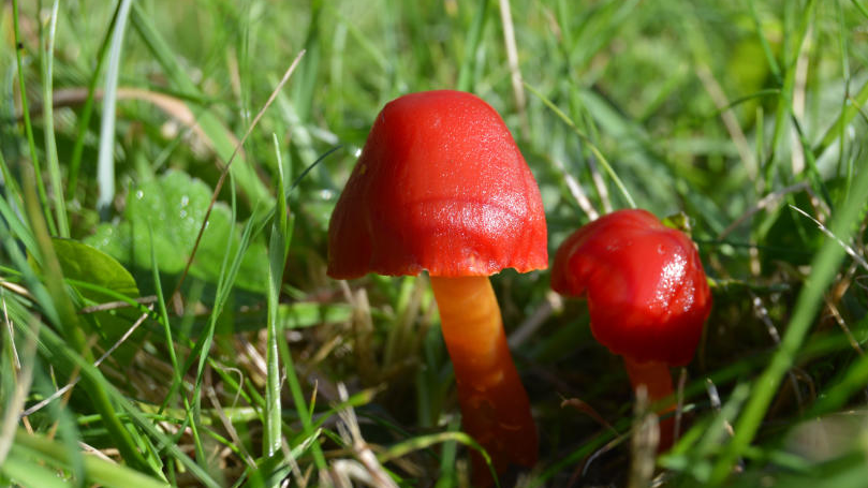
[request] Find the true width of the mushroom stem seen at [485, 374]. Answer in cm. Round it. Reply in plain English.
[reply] I'd put it at 1 cm.
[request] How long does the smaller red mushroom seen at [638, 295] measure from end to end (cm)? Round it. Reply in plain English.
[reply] Around 3 cm, longest side.
